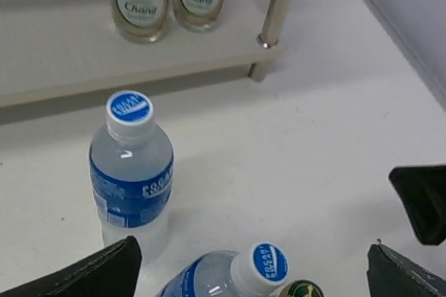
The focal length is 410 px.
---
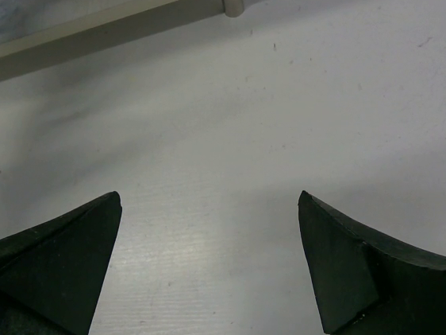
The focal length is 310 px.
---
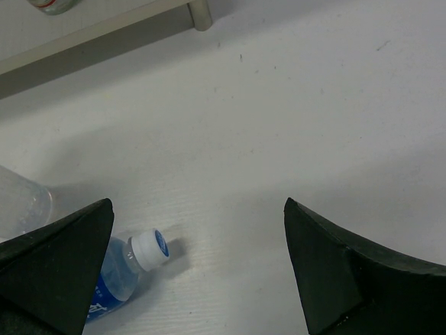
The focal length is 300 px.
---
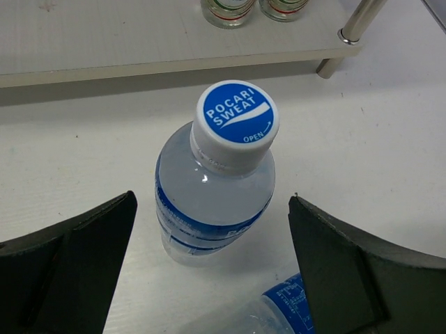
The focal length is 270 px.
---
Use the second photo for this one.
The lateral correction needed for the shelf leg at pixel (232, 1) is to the right.
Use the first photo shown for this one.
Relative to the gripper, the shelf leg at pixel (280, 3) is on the right.
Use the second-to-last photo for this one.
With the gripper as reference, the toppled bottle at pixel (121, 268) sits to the left.
